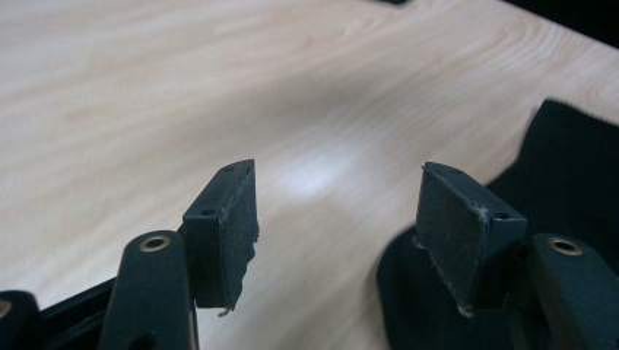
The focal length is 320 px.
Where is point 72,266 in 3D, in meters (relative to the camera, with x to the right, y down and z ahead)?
(-0.111, 0.043, 0.147)

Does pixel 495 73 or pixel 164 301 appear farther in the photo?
pixel 495 73

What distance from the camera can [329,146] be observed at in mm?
217

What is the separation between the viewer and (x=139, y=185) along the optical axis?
0.591 feet

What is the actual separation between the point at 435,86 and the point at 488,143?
0.243 feet

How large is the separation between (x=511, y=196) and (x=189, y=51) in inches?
10.79

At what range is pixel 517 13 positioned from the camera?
0.42 meters

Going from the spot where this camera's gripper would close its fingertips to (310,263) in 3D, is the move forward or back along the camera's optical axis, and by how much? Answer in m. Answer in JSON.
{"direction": "forward", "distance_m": 0.047}

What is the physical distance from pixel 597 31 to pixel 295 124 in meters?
0.47

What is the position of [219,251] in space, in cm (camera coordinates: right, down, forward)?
(-2.1, 1.8, 7.3)

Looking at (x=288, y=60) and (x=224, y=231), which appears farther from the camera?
(x=288, y=60)

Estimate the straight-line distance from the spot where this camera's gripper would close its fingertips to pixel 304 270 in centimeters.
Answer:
6.1

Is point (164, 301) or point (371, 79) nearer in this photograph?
point (164, 301)

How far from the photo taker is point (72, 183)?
0.580ft

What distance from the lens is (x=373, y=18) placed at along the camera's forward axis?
36.2 centimetres

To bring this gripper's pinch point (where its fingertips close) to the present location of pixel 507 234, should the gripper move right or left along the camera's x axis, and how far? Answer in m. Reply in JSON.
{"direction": "right", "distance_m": 0.035}

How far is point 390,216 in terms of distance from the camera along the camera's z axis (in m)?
0.18

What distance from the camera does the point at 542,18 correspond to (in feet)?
1.39

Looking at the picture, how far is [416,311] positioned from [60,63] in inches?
11.96

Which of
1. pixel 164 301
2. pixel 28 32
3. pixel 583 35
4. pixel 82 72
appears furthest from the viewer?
pixel 583 35

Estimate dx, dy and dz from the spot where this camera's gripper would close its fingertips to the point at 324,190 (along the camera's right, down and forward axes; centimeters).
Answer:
(0.0, 0.2, 7.9)

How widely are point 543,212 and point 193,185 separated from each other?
8.42 inches

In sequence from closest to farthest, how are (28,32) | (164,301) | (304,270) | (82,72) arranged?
(164,301) → (304,270) → (82,72) → (28,32)

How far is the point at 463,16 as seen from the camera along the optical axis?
1.296 ft

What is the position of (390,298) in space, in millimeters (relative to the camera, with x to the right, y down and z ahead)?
(39, 59, 151)

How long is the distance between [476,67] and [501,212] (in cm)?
29.1

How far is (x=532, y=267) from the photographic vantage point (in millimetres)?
66
